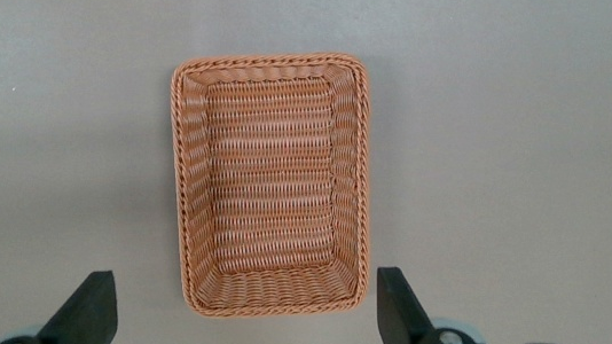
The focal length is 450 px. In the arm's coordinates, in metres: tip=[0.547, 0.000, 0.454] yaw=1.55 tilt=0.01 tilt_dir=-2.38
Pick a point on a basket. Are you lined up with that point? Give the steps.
Basket: at (269, 130)
Going straight down, the gripper lands at: (267, 123)
Offset right in the picture ≈ 0.003 m
Offset up in the picture ≈ -0.010 m
Picture right, in the arm's axes = (cos(yaw), sin(yaw)) = (cos(1.55), sin(1.55)) = (0.021, 1.000)
Picture up, in the arm's axes = (-sin(yaw), cos(yaw)) = (-1.000, 0.021)
Move = offset right * picture right + offset up * picture up = 0.003 * (0.021, 1.000) + (-0.010) * (-1.000, 0.021) = (0.010, 0.003) m
New position = tip + move = (0.547, 0.000) + (0.010, 0.003) = (0.557, 0.003) m
Distance to move = sqrt(0.010^2 + 0.003^2) = 0.010 m
Lined up (within 0.02 m)? 0.010 < 0.02, so yes
